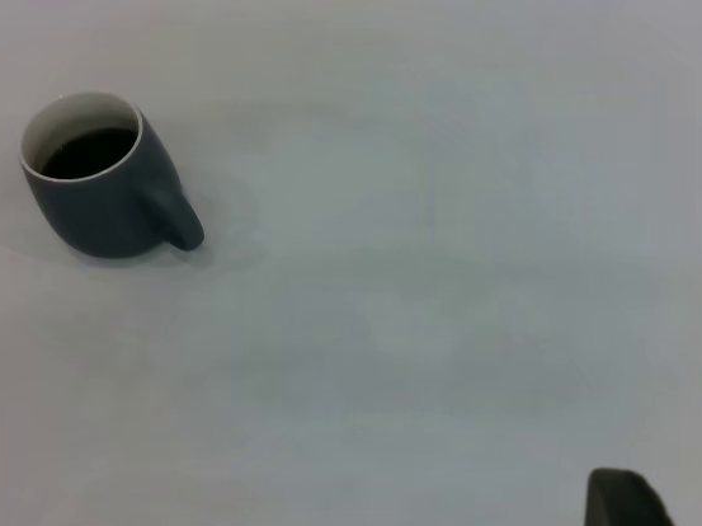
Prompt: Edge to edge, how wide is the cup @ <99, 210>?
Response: 3.6 in.

